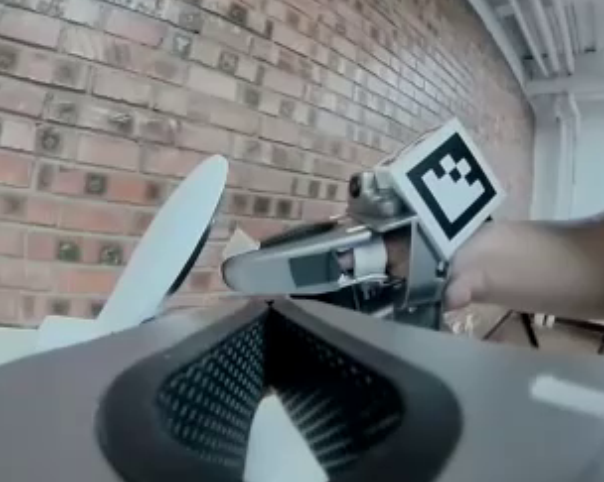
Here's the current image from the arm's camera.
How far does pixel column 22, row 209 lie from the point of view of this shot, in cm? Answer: 37.9 centimetres
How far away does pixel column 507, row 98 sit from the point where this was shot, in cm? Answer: 194.6 centimetres
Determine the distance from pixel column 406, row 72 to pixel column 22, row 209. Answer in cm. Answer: 119.0 centimetres
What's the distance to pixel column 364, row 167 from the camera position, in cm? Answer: 90.6 centimetres
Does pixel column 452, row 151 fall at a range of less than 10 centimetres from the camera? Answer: No
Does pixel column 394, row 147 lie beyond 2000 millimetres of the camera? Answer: No
